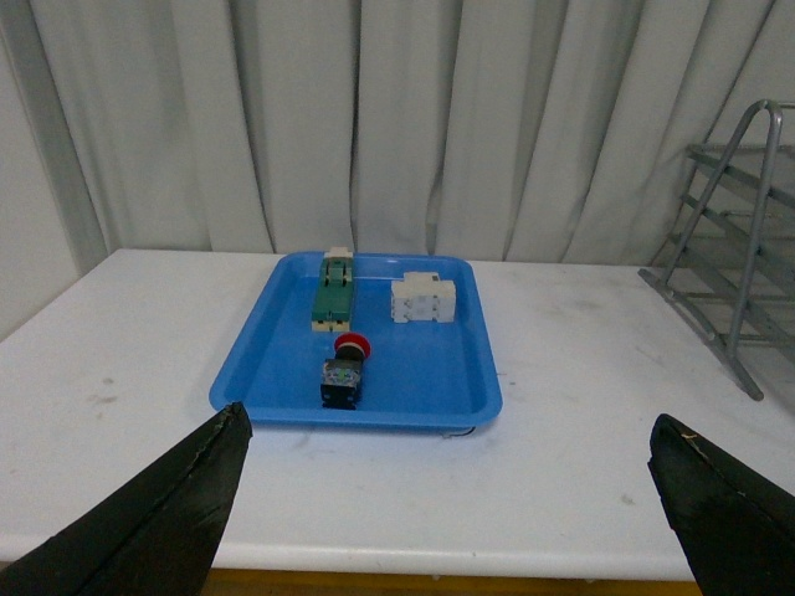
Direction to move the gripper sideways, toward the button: left.
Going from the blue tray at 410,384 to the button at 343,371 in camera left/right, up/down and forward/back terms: 6.4 centimeters to the left, 1.7 centimeters up and 3.5 centimeters back.
